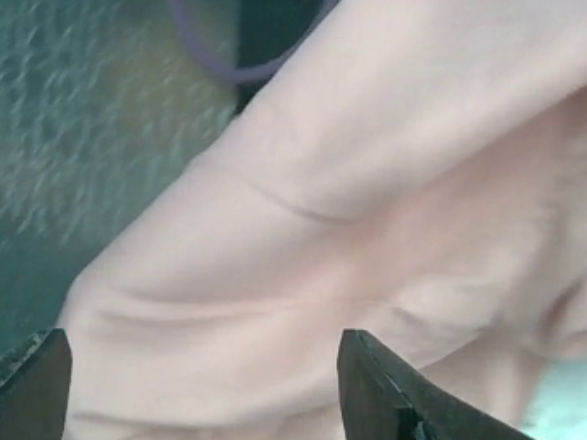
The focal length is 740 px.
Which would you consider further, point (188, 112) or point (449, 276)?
point (188, 112)

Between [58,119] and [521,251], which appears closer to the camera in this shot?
[521,251]

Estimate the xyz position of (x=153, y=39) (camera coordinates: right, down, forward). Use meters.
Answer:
(-0.080, -0.102, 0.414)

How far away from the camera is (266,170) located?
0.28 metres

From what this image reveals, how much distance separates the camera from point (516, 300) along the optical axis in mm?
287

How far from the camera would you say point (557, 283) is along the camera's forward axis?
0.882 ft

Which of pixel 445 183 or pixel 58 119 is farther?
pixel 58 119

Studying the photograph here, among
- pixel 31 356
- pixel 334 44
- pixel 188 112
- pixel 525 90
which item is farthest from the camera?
pixel 188 112

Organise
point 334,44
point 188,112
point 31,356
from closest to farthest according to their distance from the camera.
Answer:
point 31,356, point 334,44, point 188,112

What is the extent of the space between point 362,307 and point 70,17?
0.847ft

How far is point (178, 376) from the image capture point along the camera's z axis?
11.83 inches

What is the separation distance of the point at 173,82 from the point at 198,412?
191 millimetres

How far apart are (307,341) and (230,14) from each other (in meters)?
0.20

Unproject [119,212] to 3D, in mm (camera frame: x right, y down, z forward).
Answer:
(-96, -4, 399)

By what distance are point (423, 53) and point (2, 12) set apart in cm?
29.1

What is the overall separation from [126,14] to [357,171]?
215mm

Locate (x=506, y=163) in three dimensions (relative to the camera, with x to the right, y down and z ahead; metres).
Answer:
(0.080, -0.021, 0.287)

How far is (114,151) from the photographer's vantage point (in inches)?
16.03

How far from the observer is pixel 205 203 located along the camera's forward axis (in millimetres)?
285

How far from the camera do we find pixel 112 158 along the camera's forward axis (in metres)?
0.41

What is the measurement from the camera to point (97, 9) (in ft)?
1.40

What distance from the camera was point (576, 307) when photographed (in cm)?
27.2

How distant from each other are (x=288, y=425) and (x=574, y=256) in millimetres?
149
